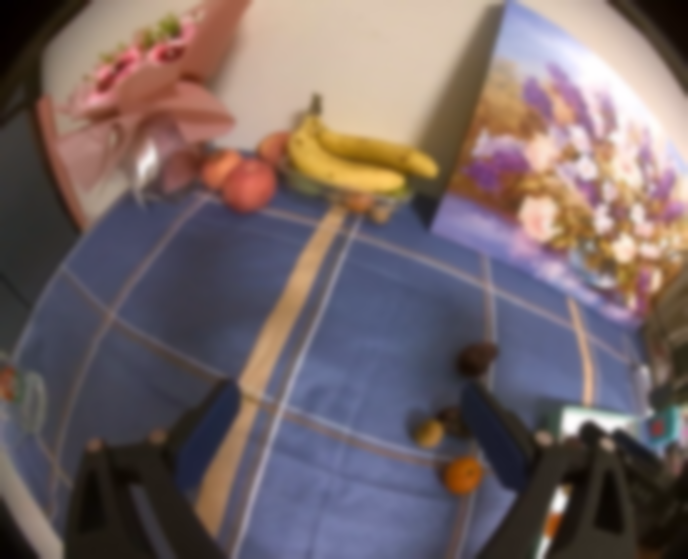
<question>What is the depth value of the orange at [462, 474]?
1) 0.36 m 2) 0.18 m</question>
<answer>2)</answer>
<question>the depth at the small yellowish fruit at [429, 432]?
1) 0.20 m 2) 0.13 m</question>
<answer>1)</answer>
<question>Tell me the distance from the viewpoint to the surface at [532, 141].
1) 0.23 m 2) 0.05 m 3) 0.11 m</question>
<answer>1)</answer>
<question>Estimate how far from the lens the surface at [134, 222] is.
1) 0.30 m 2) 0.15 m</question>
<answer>1)</answer>
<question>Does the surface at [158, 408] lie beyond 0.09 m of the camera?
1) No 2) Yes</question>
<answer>2)</answer>
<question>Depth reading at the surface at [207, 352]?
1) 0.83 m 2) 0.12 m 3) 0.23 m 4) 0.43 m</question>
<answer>3)</answer>
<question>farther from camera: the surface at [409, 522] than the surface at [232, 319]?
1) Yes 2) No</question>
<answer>2)</answer>
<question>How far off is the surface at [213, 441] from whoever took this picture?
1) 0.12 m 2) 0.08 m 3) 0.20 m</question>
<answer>2)</answer>
